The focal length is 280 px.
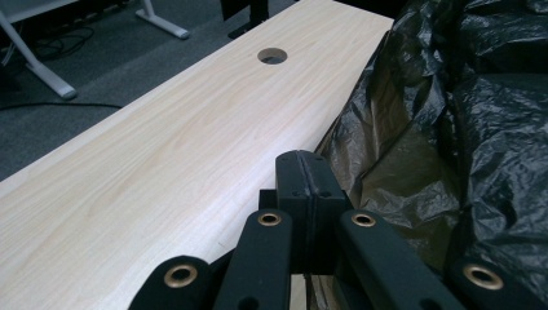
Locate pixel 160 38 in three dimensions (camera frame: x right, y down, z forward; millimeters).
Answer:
(-716, -741, 1765)

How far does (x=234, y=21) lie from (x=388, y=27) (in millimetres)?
1596

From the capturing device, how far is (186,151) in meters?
0.340

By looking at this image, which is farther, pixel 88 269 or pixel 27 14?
pixel 27 14

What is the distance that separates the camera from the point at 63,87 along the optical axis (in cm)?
143.4

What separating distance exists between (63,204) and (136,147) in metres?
0.095

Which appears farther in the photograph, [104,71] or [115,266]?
[104,71]

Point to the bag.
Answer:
(477, 129)

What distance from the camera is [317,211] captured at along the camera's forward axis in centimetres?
8.2

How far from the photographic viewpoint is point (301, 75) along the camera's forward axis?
0.436 meters

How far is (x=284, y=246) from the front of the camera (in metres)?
0.063

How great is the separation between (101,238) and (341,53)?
43.0cm

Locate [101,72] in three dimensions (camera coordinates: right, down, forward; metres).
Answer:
(-0.959, -0.458, 1.547)

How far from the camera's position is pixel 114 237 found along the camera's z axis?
0.897ft

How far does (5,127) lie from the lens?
131.7 cm

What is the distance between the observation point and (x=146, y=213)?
28.9cm

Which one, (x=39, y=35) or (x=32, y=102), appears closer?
(x=32, y=102)

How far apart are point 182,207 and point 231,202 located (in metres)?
0.051
